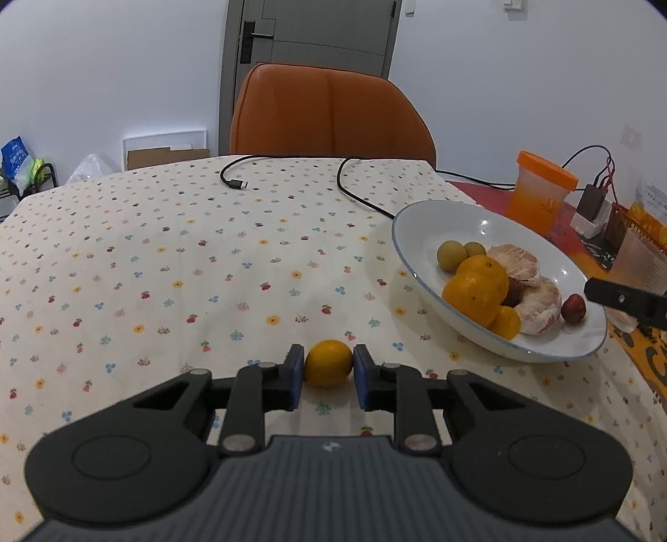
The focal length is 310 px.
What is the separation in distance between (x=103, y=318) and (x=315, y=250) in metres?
0.17

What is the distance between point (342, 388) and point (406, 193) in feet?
0.98

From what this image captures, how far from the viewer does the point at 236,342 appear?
16.9 cm

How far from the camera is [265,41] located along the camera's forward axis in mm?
1121

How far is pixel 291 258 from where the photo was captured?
0.24 m

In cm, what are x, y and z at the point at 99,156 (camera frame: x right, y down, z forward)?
(-117.7, -62.3, 116.4)

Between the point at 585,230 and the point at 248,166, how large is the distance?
1.949 feet

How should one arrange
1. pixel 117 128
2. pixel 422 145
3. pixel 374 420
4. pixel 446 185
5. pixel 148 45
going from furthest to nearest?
pixel 117 128, pixel 148 45, pixel 422 145, pixel 446 185, pixel 374 420

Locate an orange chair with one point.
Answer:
(329, 113)

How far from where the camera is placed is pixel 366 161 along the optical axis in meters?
0.46

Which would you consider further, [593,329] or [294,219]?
[294,219]

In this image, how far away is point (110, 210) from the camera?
0.27 metres

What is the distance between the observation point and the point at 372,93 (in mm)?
577

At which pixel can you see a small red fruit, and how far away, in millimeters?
(573, 309), 190 millimeters

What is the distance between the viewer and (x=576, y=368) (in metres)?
0.18

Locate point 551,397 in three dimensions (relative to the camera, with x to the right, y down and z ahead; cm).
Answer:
(14.9, 8.1, 15.9)

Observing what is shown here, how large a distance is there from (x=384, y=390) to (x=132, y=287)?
0.18 metres

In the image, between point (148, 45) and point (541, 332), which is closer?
point (541, 332)

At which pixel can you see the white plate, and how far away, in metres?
[417, 225], 0.255 metres

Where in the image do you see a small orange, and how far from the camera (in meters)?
(328,363), 0.137 meters

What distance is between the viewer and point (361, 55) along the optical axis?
1294 mm

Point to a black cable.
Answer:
[375, 208]
